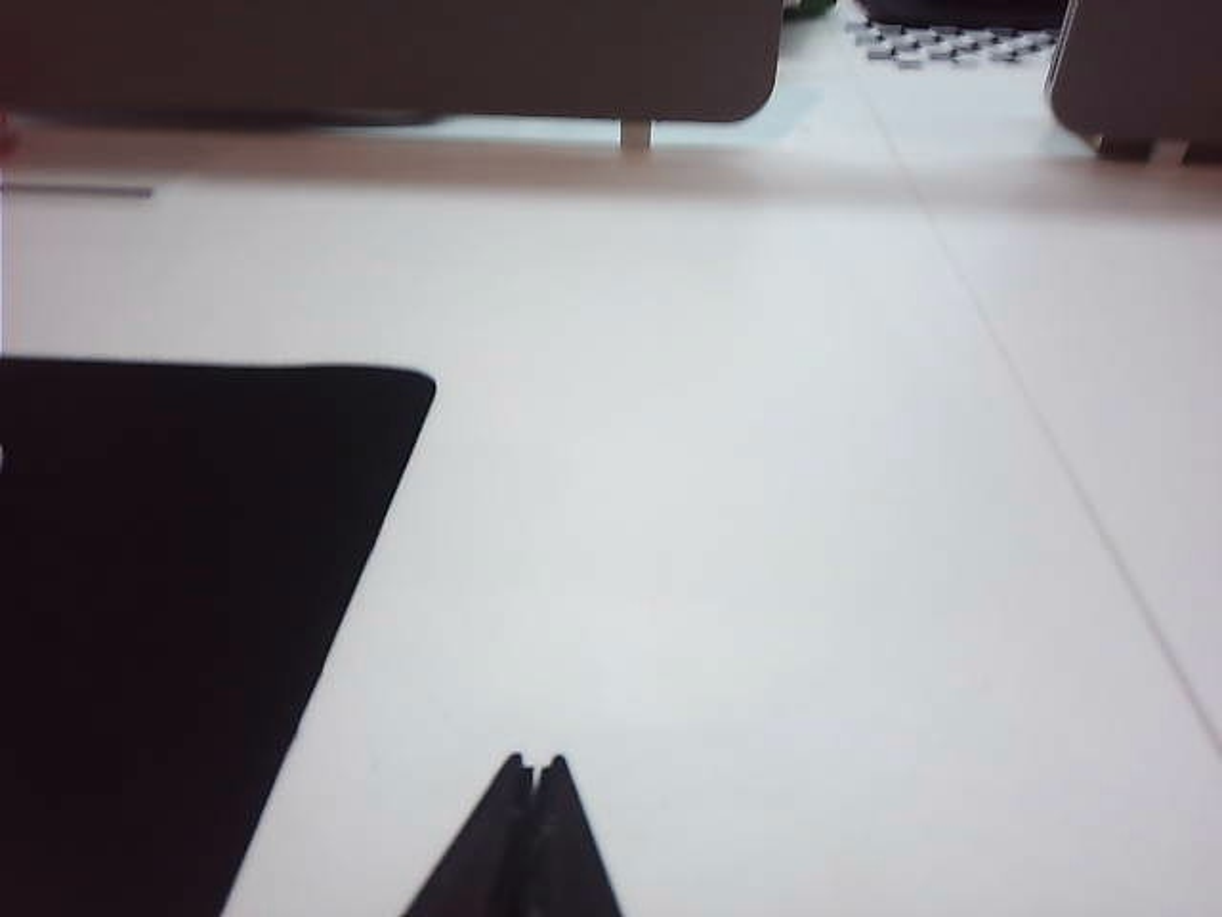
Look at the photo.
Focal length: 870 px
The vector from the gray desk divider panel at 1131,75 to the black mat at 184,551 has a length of sixty-seven centimetres.
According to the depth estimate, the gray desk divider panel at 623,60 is sixty-three centimetres from the camera.
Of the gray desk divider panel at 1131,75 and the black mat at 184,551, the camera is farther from the gray desk divider panel.
